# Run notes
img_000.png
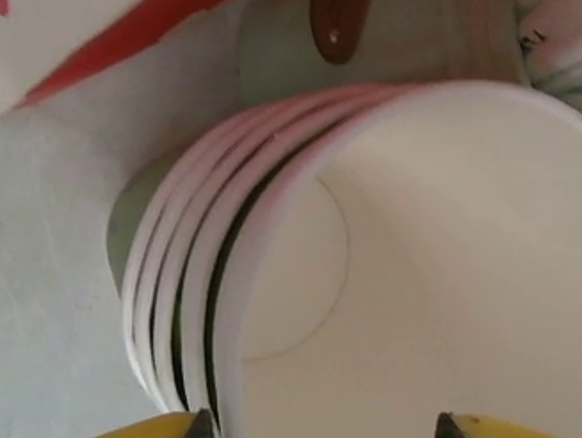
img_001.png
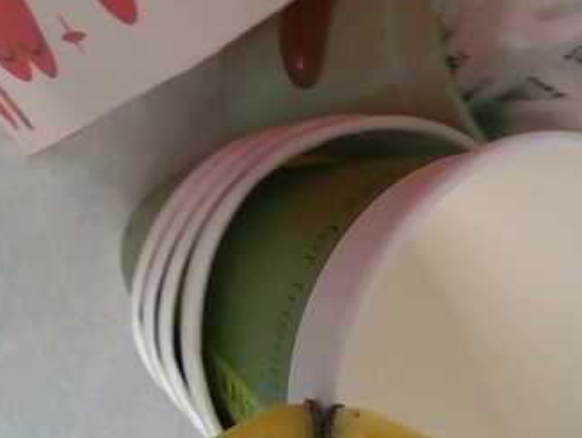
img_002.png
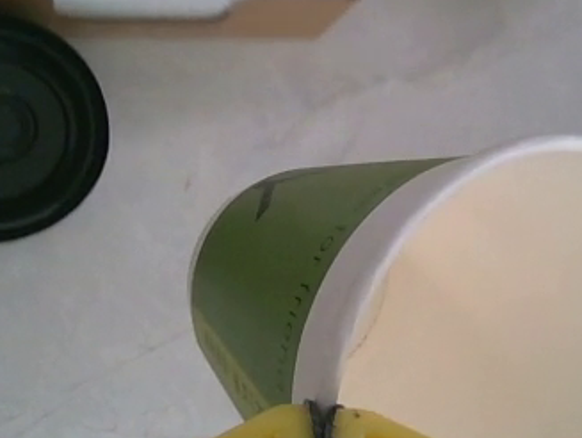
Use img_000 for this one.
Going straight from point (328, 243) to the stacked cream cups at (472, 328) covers 6 centimetres.
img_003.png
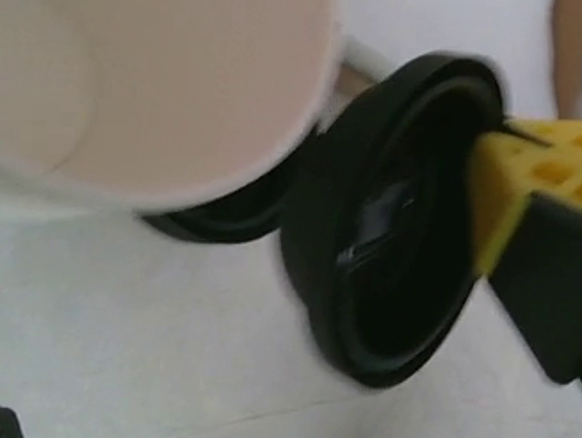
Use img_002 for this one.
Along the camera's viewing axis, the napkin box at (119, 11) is 31 centimetres out.
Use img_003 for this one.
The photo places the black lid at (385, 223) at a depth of 20 centimetres.
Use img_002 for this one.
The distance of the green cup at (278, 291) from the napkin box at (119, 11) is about 23 centimetres.
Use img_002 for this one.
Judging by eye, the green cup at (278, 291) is 13 centimetres from the camera.
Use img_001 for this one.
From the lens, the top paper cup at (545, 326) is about 16 centimetres away.
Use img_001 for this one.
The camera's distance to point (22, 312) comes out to 27 centimetres.
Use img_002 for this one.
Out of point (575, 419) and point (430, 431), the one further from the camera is point (430, 431).
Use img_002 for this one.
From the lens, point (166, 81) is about 36 centimetres away.
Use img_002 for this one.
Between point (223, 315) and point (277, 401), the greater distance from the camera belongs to point (223, 315).
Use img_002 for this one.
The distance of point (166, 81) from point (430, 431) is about 24 centimetres.
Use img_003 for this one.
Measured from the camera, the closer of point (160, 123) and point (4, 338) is point (160, 123).
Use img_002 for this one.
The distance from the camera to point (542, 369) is 16 centimetres.
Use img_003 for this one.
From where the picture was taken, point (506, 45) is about 34 centimetres away.
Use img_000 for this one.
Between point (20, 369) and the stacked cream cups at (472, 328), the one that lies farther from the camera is point (20, 369).
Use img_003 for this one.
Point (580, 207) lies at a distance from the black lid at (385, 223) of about 6 centimetres.
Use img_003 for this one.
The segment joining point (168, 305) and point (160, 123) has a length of 12 centimetres.
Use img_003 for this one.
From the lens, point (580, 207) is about 17 centimetres away.
